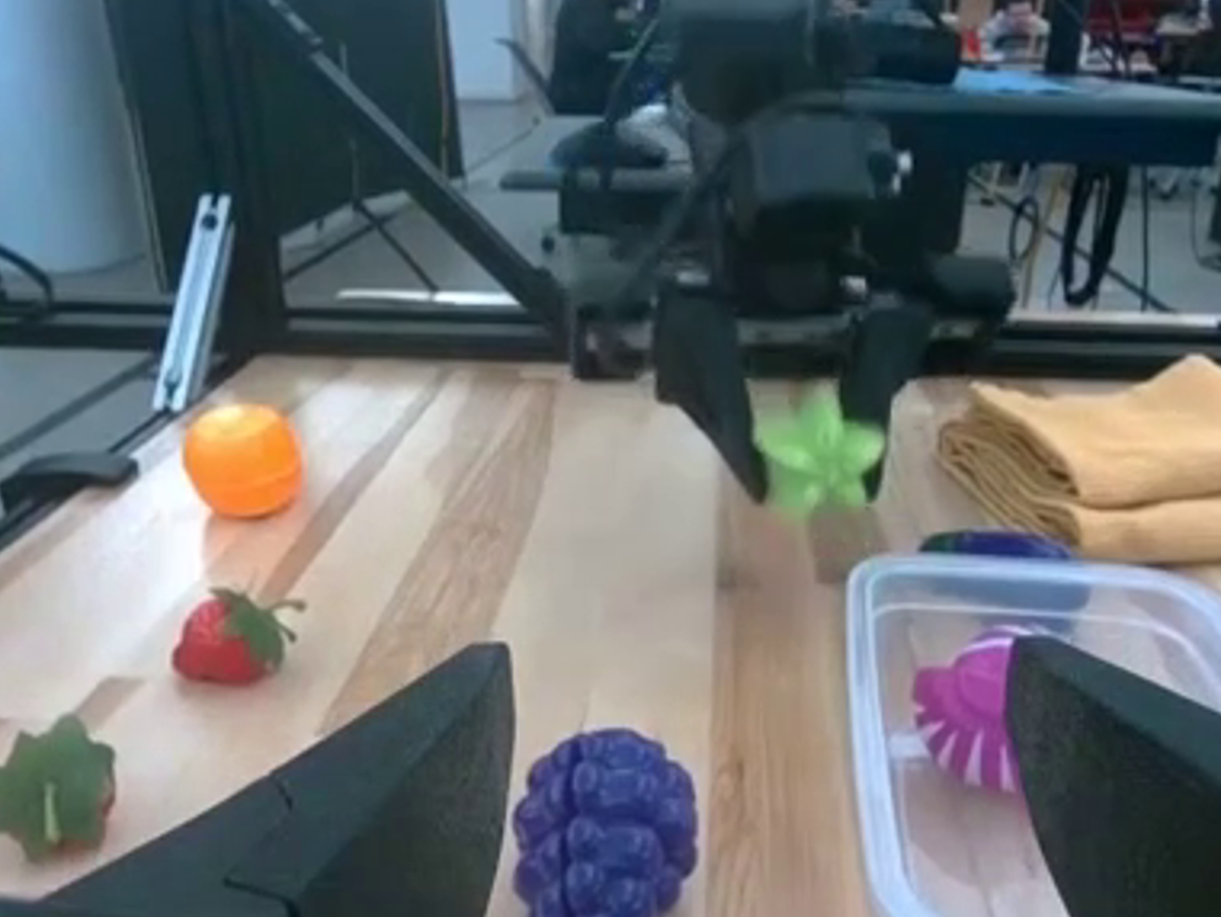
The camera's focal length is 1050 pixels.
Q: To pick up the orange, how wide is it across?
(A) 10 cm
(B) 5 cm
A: (B)
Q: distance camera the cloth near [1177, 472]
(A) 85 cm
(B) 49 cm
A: (B)
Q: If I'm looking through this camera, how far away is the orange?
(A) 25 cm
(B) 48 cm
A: (B)
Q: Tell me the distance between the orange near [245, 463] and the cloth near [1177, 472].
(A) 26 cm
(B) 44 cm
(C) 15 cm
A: (B)
